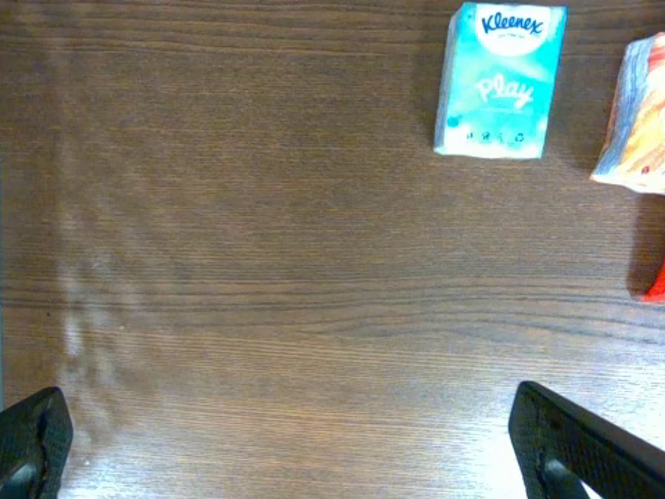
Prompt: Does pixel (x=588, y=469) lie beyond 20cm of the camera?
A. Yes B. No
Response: B

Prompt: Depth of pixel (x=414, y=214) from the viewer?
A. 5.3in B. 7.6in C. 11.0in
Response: C

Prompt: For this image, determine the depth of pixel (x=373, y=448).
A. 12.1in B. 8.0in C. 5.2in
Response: A

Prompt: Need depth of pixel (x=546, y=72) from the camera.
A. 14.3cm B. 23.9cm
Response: B

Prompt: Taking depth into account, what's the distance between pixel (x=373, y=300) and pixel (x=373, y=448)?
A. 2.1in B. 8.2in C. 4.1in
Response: C

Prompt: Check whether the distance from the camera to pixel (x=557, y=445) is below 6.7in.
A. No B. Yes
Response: B

